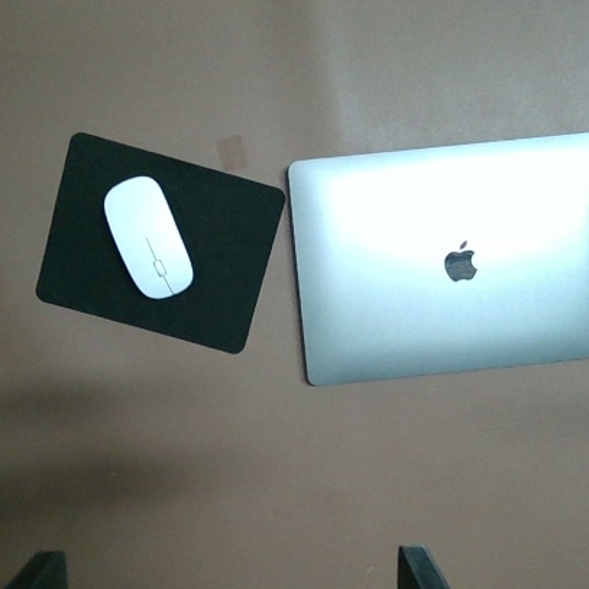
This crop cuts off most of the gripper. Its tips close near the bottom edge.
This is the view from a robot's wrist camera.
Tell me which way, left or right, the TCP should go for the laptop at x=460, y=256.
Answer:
right
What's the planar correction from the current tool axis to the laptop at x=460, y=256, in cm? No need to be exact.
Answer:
right by 19 centimeters, up by 12 centimeters
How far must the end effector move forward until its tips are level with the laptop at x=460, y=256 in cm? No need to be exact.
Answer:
37 centimeters
